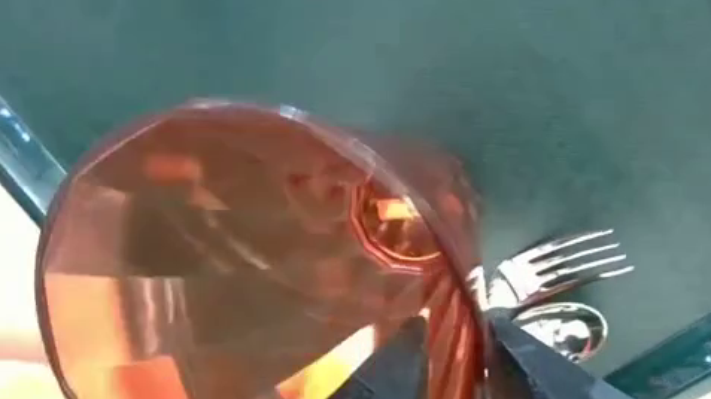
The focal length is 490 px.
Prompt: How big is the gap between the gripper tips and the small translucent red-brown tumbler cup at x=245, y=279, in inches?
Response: 3.0 inches

